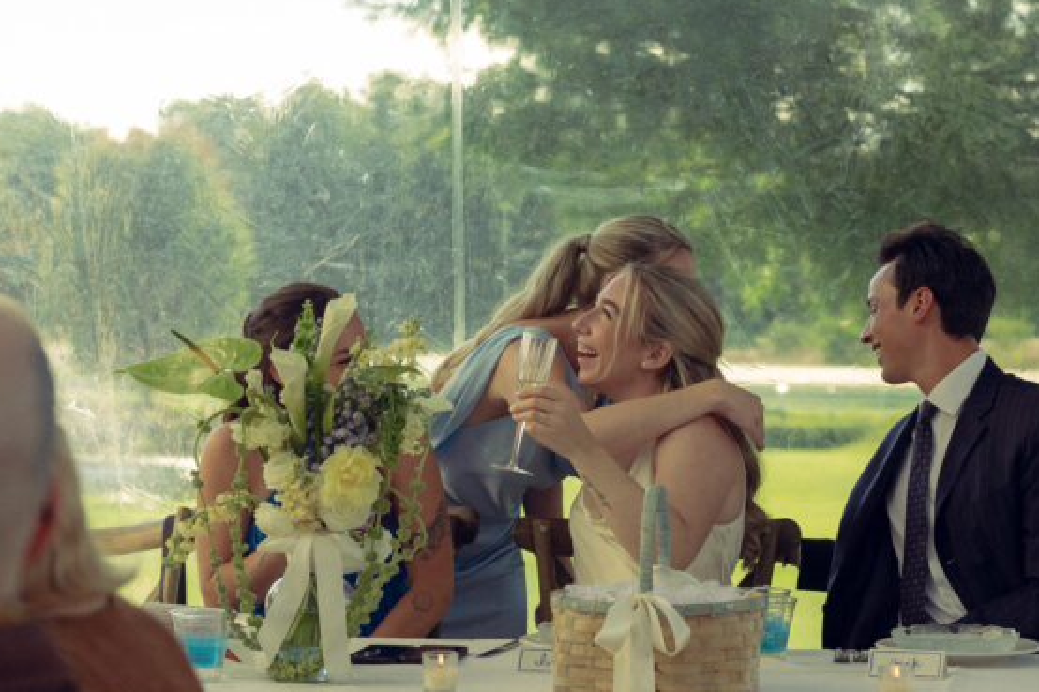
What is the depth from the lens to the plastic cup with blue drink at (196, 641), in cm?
266.4
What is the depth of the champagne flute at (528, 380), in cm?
355.8
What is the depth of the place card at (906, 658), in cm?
263.3
